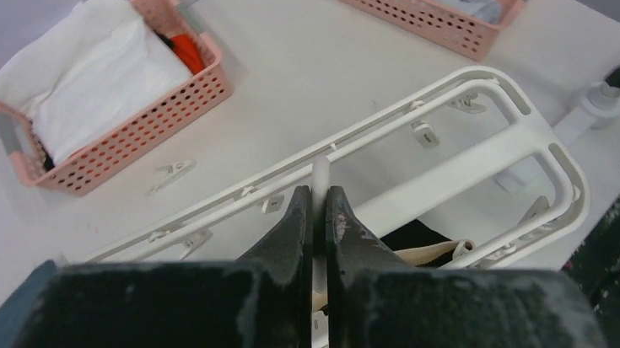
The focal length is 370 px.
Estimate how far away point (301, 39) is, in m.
0.600
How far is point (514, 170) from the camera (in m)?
0.461
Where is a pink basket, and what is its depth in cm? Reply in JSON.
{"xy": [422, 15], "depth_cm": 53.9}
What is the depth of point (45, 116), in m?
0.503
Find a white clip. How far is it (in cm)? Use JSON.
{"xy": [175, 170], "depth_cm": 50.6}
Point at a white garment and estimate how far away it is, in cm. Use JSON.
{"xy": [99, 67], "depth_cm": 53.3}
